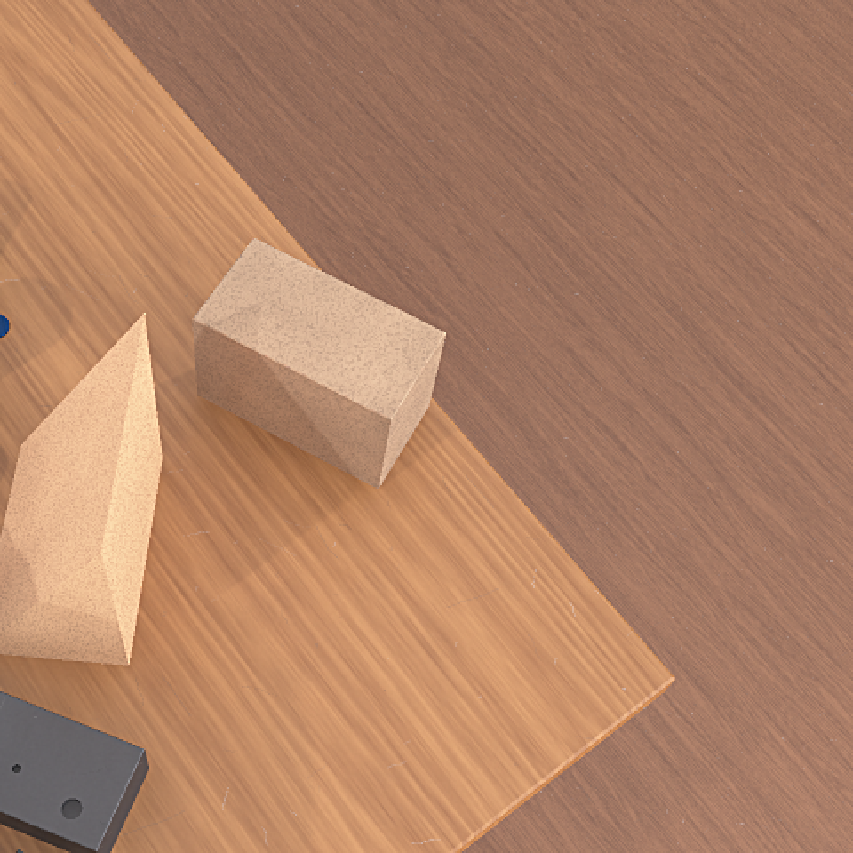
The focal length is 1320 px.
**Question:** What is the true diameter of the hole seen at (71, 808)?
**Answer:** around 1.1 centimeters

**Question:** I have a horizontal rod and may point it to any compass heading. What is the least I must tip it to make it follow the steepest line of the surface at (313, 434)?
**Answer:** around 90 deg

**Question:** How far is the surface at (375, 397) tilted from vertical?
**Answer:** around 90 deg

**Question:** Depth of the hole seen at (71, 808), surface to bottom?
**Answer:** around 0.5 centimeters

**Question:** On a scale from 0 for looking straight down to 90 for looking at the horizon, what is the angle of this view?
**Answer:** around 30 deg

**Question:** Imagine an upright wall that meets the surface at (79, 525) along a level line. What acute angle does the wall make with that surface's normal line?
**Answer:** around 62 deg

